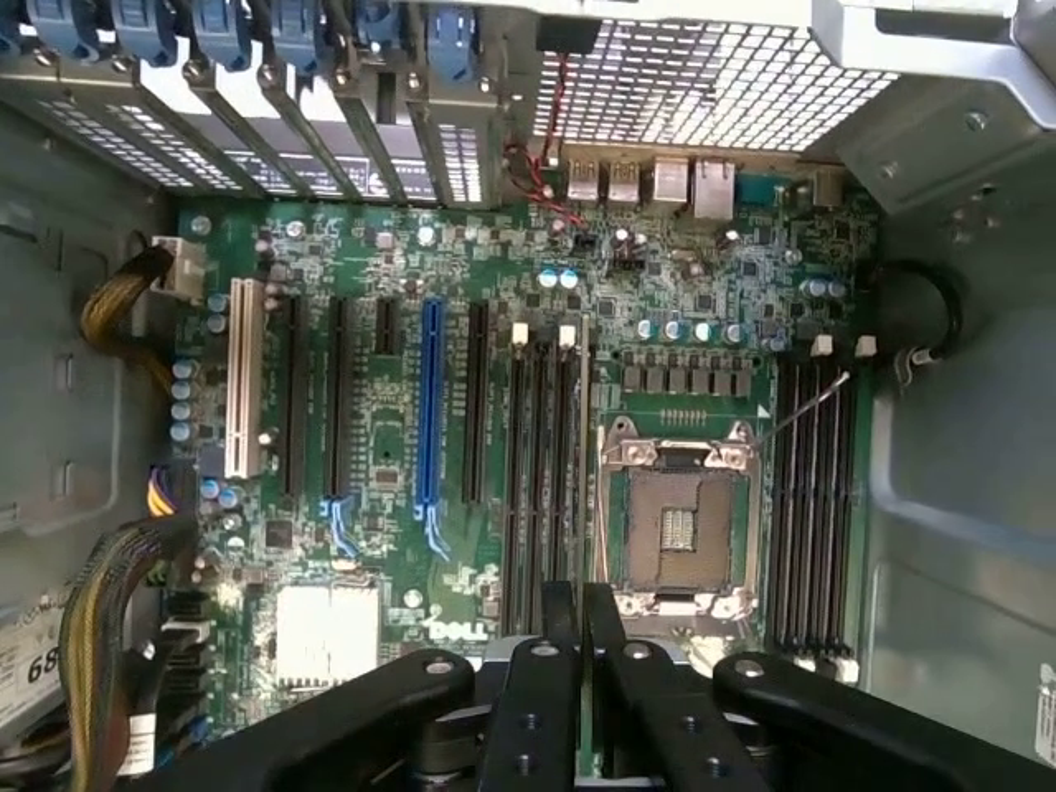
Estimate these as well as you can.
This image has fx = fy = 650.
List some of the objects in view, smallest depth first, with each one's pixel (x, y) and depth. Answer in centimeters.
1. blue plastic clip: [221, 27]; 16.8 cm
2. blue plastic clip: [299, 40]; 17.0 cm
3. blue plastic clip: [452, 45]; 17.2 cm
4. white PCI slot: [246, 296]; 27.6 cm
5. black RAM slot: [386, 330]; 28.6 cm
6. black PCIe slot: [294, 406]; 28.7 cm
7. blue PCIe slot: [433, 314]; 28.7 cm
8. black PCIe slot: [477, 345]; 28.9 cm
9. black PCIe slot: [542, 355]; 29.1 cm
10. black PCIe slot: [339, 363]; 29.1 cm
11. black PCIe slot: [566, 367]; 29.2 cm
12. green motherboard: [449, 400]; 29.6 cm
13. black PCIe slot: [512, 579]; 29.7 cm
14. black PCIe slot: [847, 398]; 30.2 cm
15. black RAM slot: [779, 575]; 30.3 cm
16. black PCIe slot: [824, 550]; 30.4 cm

